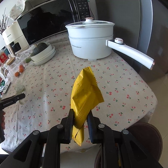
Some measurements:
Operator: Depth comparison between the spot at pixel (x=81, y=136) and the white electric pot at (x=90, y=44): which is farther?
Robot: white electric pot at (x=90, y=44)
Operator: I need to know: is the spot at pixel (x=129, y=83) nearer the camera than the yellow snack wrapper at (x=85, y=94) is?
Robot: no
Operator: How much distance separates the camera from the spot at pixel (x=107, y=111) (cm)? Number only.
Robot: 21.0
